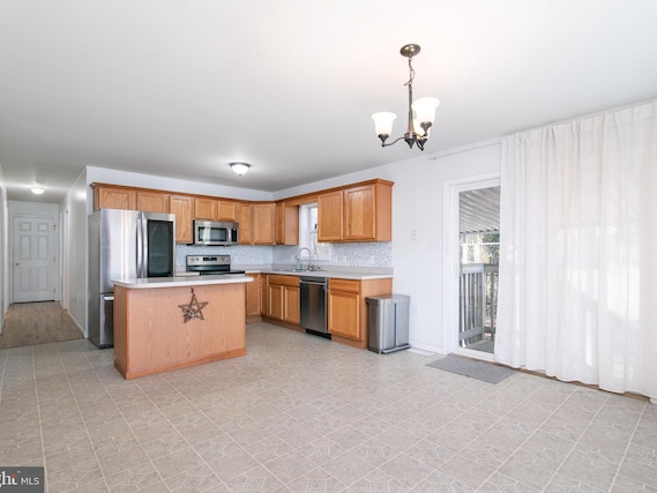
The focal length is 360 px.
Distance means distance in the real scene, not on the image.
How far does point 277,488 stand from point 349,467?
1.38 ft

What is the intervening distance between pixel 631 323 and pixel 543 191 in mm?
1370

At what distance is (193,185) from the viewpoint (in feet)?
20.5

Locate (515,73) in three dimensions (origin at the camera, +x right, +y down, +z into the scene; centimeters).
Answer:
(131, -121, 251)

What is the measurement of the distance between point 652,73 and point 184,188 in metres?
5.96

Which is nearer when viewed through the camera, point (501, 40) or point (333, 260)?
point (501, 40)

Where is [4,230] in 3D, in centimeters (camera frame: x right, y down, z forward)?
(-589, -29, 666)

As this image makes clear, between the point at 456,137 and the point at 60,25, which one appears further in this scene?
the point at 456,137

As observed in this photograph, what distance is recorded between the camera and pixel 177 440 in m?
2.33

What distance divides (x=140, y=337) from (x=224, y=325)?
2.81ft

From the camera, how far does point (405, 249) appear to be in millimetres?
4853

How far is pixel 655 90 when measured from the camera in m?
2.75

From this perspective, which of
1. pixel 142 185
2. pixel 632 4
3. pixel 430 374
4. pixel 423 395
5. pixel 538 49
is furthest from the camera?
pixel 142 185

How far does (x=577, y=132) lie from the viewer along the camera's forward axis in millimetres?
3289

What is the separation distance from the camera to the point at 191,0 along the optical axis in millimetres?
1811

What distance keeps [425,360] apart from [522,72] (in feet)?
9.79

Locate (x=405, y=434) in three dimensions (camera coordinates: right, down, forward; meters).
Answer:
(0.51, 1.25, 2.39)

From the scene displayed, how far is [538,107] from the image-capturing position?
123 inches

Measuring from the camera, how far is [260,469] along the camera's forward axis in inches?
79.4

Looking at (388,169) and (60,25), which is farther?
(388,169)

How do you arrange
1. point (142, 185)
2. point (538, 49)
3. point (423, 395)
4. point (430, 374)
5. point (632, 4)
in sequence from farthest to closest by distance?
point (142, 185)
point (430, 374)
point (423, 395)
point (538, 49)
point (632, 4)

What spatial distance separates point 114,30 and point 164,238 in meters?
3.48

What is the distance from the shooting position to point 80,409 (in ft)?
9.15
